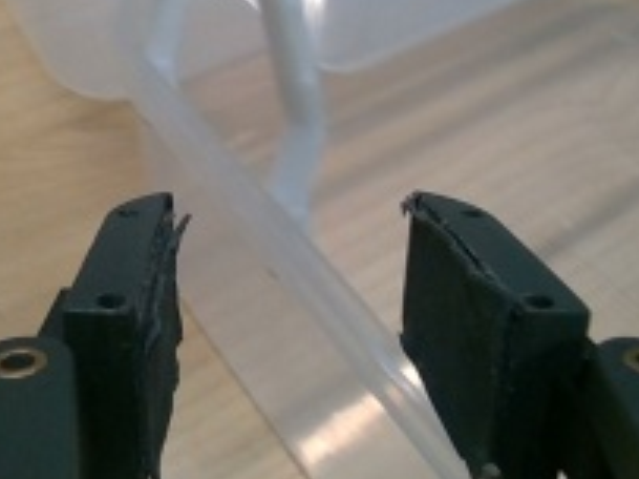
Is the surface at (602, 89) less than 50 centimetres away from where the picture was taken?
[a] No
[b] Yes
b
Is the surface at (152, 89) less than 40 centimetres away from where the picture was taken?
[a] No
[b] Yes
b
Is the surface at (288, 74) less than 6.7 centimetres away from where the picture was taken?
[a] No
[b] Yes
a
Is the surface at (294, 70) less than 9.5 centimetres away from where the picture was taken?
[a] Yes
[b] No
b
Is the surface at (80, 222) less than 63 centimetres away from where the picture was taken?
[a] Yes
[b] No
a
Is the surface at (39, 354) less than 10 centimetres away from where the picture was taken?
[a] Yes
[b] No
a
